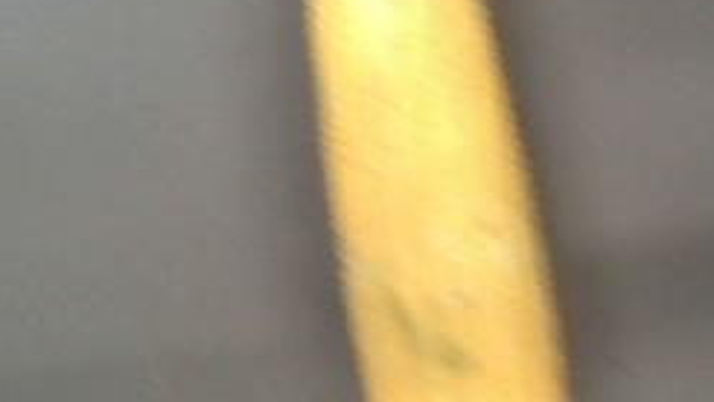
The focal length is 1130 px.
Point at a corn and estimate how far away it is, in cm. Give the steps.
Location: (453, 327)
Edges: (338, 252), (534, 218)
Span in pixels = √((534 − 338)² + (252 − 218)²) = 199 px
Real span ≈ 4.8 cm
Depth = focal length × real span ÷ span in pixels = 1130 × 4.8 ÷ 199 = 27.3 cm
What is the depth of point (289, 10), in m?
0.29
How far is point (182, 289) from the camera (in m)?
0.32
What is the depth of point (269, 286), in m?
0.32
